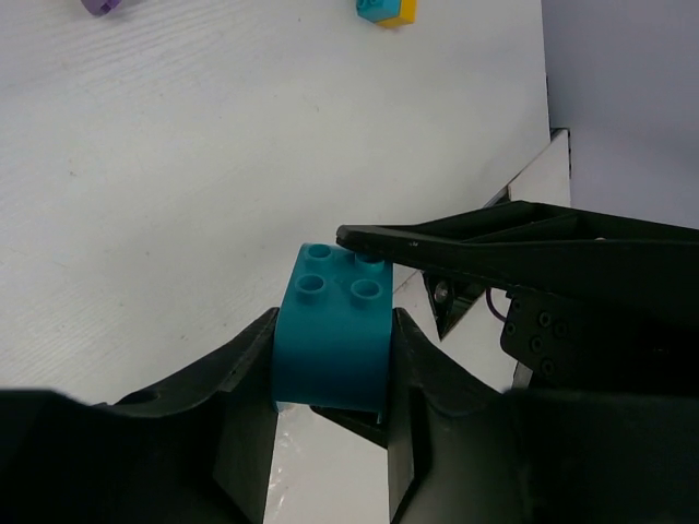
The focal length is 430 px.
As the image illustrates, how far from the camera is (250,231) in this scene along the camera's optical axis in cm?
34.7

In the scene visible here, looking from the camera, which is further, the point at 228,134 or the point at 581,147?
the point at 581,147

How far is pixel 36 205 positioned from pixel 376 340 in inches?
9.38

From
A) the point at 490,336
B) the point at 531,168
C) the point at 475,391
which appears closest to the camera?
the point at 475,391

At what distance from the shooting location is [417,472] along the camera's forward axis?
0.068 meters

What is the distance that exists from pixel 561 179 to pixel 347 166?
48.1 centimetres

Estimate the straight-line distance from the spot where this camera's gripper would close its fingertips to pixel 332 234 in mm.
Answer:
261

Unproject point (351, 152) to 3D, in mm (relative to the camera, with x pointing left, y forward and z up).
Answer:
(-5, 397, 108)

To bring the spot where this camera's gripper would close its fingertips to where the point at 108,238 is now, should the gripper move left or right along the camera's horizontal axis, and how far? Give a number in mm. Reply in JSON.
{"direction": "left", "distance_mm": 149}

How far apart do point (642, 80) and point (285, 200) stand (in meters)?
0.540

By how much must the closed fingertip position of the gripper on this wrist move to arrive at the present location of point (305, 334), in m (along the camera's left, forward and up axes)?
(0.005, -0.034, -0.001)

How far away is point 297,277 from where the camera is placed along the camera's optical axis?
0.438ft

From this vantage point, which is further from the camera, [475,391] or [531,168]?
[531,168]

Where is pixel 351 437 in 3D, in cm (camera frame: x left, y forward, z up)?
(-0.7, 49.4, -19.6)

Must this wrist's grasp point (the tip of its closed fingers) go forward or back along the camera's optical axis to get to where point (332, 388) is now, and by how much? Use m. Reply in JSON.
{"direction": "back", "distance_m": 0.033}

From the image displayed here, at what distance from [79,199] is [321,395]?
227mm

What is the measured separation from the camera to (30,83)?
233mm

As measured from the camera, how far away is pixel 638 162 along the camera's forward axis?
64.2cm

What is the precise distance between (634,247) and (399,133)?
0.359 m

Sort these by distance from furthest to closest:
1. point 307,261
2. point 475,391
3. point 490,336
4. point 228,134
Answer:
point 490,336, point 228,134, point 307,261, point 475,391

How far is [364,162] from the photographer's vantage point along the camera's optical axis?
16.14 inches

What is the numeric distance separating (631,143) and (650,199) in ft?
0.320

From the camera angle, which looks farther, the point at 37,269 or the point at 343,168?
the point at 343,168

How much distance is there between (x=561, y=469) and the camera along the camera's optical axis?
3.1 cm

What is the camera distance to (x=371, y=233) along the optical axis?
0.127 metres

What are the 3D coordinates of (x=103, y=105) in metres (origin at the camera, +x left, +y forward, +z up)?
(0.148, 0.258, 0.100)

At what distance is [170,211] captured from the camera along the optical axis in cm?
30.1
